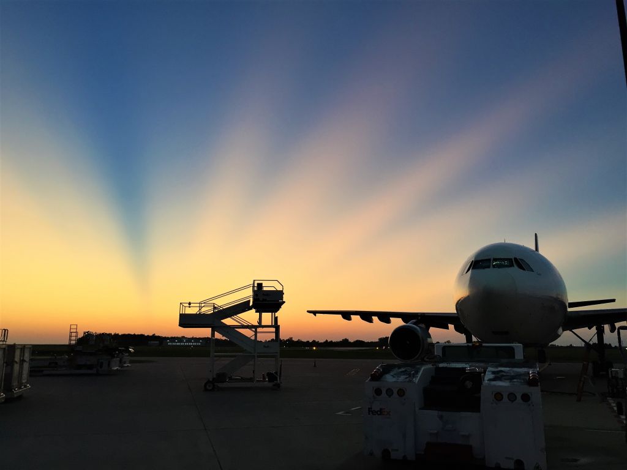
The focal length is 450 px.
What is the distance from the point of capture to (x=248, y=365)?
115 feet

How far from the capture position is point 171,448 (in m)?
7.89

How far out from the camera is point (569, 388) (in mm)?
17484

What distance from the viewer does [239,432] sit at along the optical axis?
929cm

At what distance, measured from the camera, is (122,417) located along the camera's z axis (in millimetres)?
11039

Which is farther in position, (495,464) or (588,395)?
(588,395)

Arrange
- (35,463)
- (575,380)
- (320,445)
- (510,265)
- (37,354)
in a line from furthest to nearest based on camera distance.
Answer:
(37,354) > (575,380) > (510,265) > (320,445) > (35,463)

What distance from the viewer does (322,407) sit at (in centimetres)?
1272

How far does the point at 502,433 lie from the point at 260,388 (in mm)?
13741

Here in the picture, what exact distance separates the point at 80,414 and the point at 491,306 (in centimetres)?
1142

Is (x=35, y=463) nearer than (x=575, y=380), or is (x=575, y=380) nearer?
(x=35, y=463)

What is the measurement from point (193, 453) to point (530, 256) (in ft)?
38.3

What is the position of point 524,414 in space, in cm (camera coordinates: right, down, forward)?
(268, 228, 573)

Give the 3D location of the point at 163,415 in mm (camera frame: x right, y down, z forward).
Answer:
(-3793, 4568, 11414)

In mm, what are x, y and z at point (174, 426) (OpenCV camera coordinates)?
(-3056, 4217, 9930)

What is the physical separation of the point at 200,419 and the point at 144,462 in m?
3.87

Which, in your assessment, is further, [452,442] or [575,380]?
[575,380]

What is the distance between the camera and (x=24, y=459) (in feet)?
23.4

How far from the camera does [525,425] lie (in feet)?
18.7

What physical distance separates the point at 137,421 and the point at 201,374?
47.4 feet

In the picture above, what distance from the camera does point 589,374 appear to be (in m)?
24.9

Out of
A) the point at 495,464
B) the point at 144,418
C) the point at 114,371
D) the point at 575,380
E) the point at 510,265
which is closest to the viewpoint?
the point at 495,464

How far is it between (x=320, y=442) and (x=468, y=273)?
25.8 feet
